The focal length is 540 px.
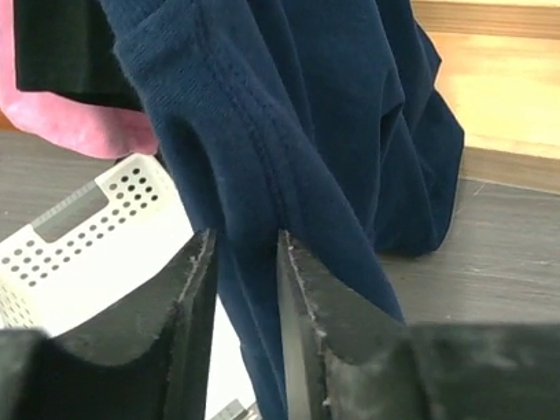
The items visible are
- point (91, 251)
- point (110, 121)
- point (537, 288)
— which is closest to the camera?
point (110, 121)

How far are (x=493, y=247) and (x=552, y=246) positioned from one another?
0.050 meters

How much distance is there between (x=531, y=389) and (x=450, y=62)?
0.680 meters

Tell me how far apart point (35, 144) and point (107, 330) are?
75.5 cm

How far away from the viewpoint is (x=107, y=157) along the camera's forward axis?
1.232ft

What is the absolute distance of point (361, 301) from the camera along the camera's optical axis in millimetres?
96

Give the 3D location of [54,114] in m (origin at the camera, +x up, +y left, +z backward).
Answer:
(0.063, 0.150, -0.348)

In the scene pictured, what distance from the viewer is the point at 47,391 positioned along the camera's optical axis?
0.042 m

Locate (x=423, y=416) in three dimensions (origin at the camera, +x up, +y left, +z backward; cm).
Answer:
(-1.4, -1.0, -3.9)

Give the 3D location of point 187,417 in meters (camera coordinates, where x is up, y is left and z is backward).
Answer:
(-0.037, 0.017, -0.098)

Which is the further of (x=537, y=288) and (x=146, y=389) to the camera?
(x=537, y=288)

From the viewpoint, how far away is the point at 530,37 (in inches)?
25.51

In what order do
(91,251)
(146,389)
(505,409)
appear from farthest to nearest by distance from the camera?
(91,251) > (146,389) > (505,409)

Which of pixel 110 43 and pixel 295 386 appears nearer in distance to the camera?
pixel 295 386

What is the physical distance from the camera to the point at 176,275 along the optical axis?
108mm

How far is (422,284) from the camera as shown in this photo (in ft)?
1.671

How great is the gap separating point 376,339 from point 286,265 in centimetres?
4.9

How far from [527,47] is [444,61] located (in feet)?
0.315

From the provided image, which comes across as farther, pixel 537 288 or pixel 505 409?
pixel 537 288

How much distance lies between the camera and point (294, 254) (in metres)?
0.124

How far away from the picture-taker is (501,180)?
1.787ft

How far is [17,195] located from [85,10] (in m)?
0.488

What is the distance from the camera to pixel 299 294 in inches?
3.91
